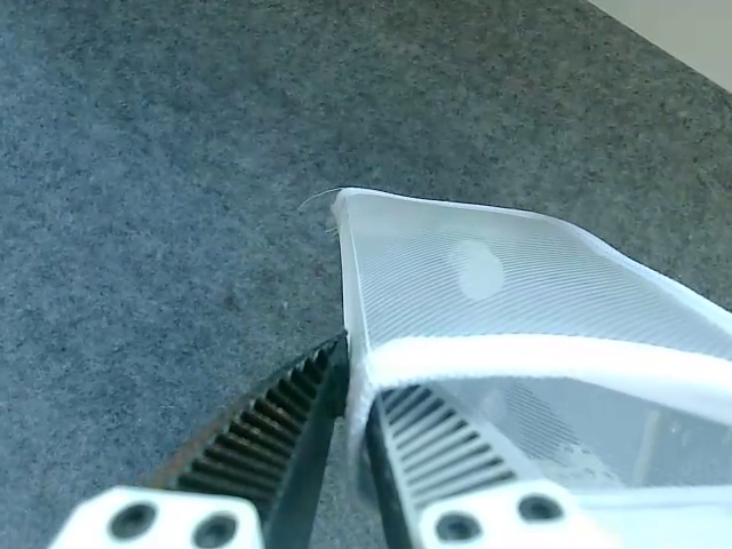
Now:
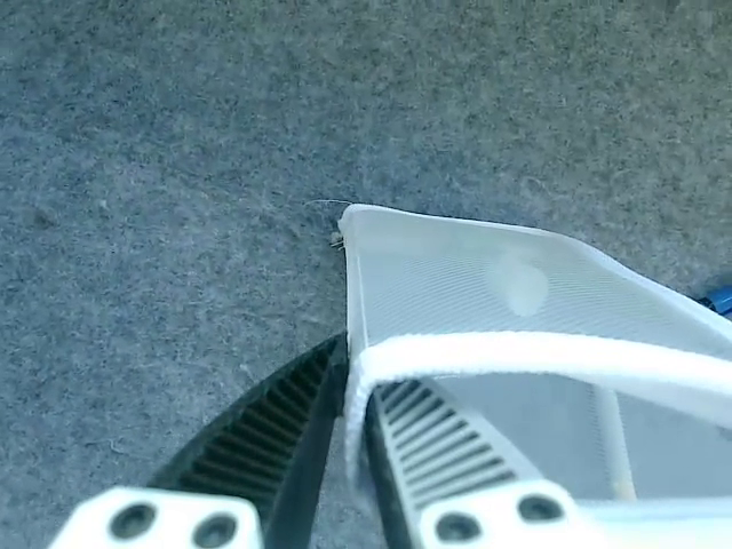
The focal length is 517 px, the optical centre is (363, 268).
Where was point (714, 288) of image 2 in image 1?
out of view
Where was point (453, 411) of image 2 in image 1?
on the gripper
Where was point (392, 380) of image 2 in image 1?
moved
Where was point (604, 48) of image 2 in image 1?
out of view
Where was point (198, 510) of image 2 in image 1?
on the gripper
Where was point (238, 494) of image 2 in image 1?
on the gripper
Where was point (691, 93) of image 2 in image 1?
out of view
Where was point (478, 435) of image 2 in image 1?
on the gripper
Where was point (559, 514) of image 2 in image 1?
on the gripper
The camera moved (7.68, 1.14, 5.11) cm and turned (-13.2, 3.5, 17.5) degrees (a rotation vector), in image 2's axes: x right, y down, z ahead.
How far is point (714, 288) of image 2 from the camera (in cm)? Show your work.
In image 1: out of view, so can't triangulate
Estimated depth ~ 30.4 cm
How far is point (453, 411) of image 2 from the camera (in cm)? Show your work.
In image 1: it moves with the camera, so can't triangulate
Estimated depth ~ 10.0 cm
